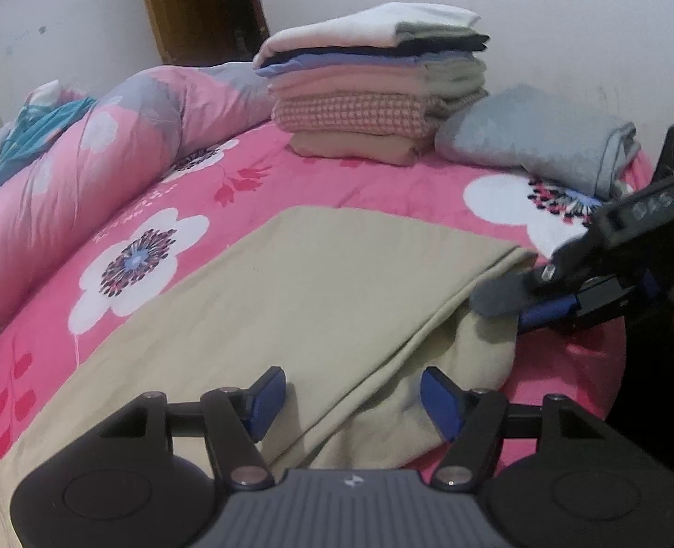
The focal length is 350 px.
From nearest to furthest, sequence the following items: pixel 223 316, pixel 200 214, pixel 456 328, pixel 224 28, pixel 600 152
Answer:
1. pixel 456 328
2. pixel 223 316
3. pixel 600 152
4. pixel 200 214
5. pixel 224 28

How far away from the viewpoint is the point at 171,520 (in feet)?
0.143

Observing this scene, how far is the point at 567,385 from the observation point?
156 mm

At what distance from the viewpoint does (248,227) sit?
41.4 centimetres

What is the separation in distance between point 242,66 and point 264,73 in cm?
49.9

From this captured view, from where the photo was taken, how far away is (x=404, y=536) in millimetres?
43

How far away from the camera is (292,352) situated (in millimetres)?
185

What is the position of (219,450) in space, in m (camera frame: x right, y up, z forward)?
(-0.026, -0.038, 0.066)

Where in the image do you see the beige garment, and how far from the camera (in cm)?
(266,309), 23.1 cm

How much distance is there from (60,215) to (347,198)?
0.535 metres

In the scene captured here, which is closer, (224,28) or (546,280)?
(546,280)

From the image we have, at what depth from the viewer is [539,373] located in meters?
0.167

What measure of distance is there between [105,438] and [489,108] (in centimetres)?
49.5

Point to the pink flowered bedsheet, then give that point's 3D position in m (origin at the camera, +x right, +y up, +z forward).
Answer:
(359,179), at (0.028, 0.124, 0.443)

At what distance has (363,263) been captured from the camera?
9.62 inches

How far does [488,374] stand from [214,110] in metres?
0.873

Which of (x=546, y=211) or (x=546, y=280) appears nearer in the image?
(x=546, y=280)

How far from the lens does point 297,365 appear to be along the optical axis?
17.4 centimetres

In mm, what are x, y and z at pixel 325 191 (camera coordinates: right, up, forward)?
(-15, 106, 437)
